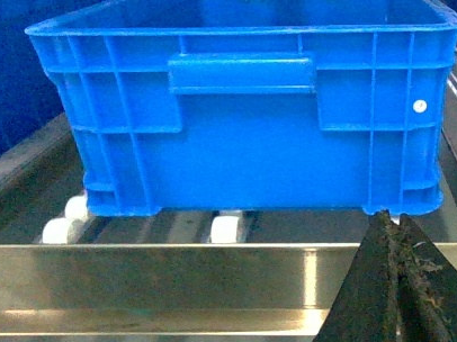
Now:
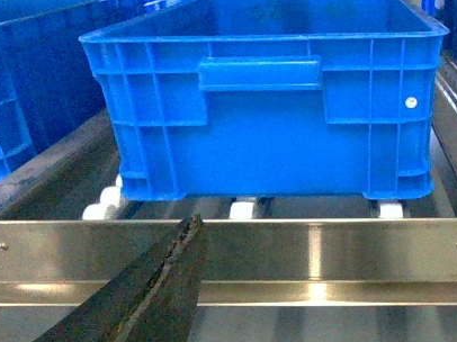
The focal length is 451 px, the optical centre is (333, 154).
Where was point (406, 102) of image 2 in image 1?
[415, 106]
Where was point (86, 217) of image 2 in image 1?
[45, 236]
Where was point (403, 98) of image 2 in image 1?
[411, 101]
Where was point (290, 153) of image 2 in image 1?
[280, 163]
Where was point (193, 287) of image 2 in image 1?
on the gripper
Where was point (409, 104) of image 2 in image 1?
[417, 108]
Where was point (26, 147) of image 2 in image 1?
out of view
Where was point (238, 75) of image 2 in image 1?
[215, 76]
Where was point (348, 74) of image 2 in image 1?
[346, 74]
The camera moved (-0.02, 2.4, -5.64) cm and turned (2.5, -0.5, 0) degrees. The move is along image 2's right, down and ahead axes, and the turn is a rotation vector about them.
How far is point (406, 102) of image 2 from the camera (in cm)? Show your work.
Match in image 1: (415, 106)
Lens distortion: small
With the camera's turn undone = (415, 106) rotated by (-2.5, 0.5, 0) degrees = (419, 126)
Parallax in y = 126 - 102 = 24 px
Pixels from centre = 126 - 154 = -28 px
Depth = (focal length * move down - pixels from centre * move ahead) / parallax = (451 * 2.4 - (-28) * (-5.64)) / 24 = (1082.4 - 157.92) / 24 = 924.48 / 24 = 38.5 cm
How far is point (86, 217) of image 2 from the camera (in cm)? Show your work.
Match in image 1: (45, 236)
Lens distortion: small
With the camera's turn undone = (45, 236) rotated by (-2.5, 0.5, 0) degrees = (48, 256)
Parallax in y = 256 - 217 = 39 px
Pixels from centre = 256 - 154 = 102 px
Depth = (focal length * move down - pixels from centre * move ahead) / parallax = (451 * 2.4 - 102 * (-5.64)) / 39 = (1082.4 - (-575.28)) / 39 = 1657.68 / 39 = 42.5 cm
